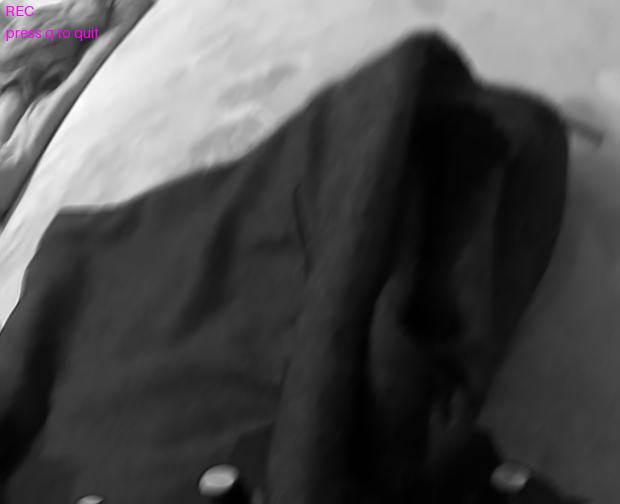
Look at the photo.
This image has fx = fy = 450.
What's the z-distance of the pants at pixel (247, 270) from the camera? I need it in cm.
18.8 cm
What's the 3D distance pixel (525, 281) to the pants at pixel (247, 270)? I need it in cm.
11.3 cm
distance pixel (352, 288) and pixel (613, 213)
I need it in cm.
9.3 cm
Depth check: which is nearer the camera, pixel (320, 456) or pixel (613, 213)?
Pixel (320, 456)
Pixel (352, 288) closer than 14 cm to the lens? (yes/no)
Yes
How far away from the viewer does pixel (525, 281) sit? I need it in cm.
11.4 cm
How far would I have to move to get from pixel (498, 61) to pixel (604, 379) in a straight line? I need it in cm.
15.6 cm
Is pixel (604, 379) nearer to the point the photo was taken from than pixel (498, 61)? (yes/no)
Yes
